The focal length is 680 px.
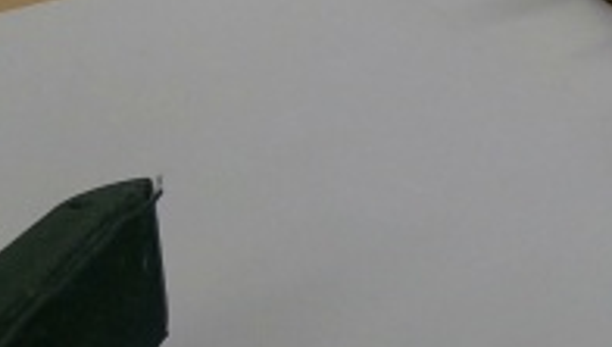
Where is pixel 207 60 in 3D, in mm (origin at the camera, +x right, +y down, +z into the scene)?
(-48, -56, 347)

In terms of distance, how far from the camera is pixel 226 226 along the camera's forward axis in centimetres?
25.8

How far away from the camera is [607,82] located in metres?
0.311

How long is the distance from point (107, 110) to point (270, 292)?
0.443 feet

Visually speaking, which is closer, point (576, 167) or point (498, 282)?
point (498, 282)

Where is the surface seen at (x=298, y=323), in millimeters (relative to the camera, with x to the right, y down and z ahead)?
(-2, 49, 222)

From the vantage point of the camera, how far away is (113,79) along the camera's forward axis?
33.9 centimetres

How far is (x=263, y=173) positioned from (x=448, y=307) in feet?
0.319

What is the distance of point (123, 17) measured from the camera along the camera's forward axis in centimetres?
38.7

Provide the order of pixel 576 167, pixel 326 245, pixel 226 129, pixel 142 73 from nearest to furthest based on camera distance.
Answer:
1. pixel 326 245
2. pixel 576 167
3. pixel 226 129
4. pixel 142 73

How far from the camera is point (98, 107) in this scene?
0.323 meters

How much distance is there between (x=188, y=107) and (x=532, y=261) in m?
0.169

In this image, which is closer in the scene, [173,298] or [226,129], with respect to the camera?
[173,298]

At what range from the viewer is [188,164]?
0.287 m

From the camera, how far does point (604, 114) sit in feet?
0.961

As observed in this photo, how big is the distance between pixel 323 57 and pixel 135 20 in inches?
4.39

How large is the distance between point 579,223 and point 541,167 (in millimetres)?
34

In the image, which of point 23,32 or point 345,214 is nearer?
point 345,214

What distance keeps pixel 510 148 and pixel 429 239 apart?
6.4 cm

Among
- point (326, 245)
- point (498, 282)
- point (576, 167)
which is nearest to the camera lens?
point (498, 282)

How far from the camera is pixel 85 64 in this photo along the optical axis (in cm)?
35.2

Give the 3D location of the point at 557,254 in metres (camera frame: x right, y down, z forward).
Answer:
(0.090, 0.029, 0.234)

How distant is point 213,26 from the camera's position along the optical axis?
37.4 centimetres
